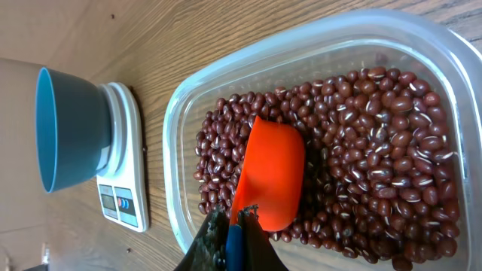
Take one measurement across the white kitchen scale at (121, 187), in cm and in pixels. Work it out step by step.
Actual size ~ 21.6 cm
Edges: (113, 82), (124, 226)
Size in the image = sqrt((124 - 113)**2 + (226 - 82)**2) = 144 px
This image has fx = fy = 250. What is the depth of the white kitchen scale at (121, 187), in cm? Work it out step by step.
Distance from the camera = focal length * actual size / size in the image = 250 * 21.6 / 144 = 37.5 cm
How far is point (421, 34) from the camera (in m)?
0.067
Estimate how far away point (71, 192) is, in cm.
65.4
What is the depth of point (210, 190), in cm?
15.8
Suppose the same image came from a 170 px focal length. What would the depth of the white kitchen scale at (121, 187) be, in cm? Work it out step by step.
Distance from the camera = focal length * actual size / size in the image = 170 * 21.6 / 144 = 25.5 cm
